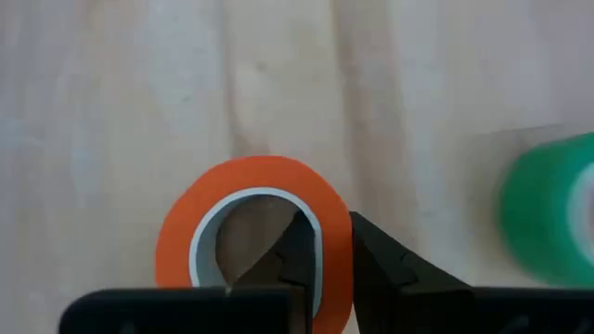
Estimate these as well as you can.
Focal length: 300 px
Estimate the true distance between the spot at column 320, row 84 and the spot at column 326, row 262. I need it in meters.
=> Looks like 0.073 meters.
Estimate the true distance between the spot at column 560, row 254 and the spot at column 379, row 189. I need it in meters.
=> Looks like 0.065 meters.
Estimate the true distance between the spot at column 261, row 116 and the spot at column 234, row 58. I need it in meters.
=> Looks like 0.027 meters.
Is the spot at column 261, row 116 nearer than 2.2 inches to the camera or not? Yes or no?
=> no
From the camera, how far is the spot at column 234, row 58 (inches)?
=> I'd estimate 4.9 inches.
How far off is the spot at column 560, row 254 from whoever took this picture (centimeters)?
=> Depth: 10.4 centimeters.
